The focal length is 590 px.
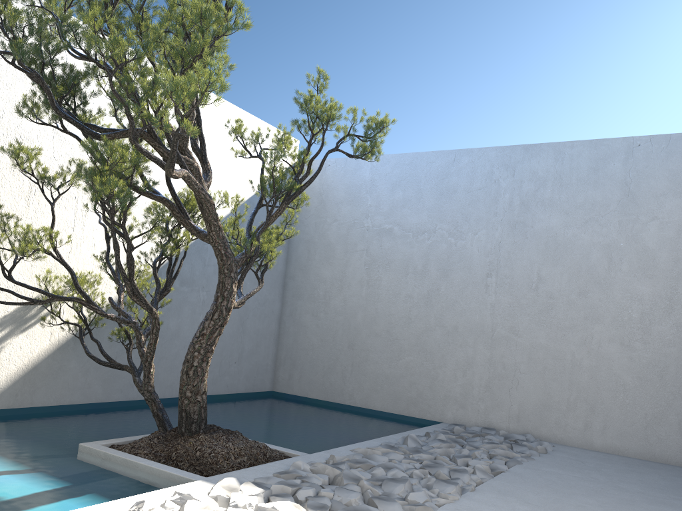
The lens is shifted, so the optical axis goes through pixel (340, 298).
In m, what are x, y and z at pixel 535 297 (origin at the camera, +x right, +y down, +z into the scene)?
(1.80, -0.01, 5.45)

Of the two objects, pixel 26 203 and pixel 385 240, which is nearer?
pixel 26 203

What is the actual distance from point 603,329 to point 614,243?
2.48 ft

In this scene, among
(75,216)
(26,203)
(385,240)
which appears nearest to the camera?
(26,203)

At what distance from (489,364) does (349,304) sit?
1.68 m

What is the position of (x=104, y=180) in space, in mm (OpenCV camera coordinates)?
(-1183, -588, 2942)

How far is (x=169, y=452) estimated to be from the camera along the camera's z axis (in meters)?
3.38

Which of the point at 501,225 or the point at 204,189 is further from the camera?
the point at 501,225

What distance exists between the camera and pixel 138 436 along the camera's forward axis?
12.7 ft

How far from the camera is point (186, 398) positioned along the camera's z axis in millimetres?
3500

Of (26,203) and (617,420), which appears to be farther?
(617,420)

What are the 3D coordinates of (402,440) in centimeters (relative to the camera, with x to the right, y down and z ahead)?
(48, 111, 457)

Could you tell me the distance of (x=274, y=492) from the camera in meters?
2.88

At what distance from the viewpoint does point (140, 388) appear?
3.97 meters

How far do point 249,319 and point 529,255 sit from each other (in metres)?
3.01

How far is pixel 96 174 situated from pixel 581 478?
3498mm

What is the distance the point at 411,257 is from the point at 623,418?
2.49 meters

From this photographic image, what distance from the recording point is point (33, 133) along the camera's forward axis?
432cm

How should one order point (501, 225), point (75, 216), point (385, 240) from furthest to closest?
1. point (385, 240)
2. point (501, 225)
3. point (75, 216)

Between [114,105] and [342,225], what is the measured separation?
3.29 metres

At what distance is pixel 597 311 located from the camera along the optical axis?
5169 millimetres

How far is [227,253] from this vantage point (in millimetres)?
3648

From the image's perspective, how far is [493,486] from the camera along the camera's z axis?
3463 millimetres
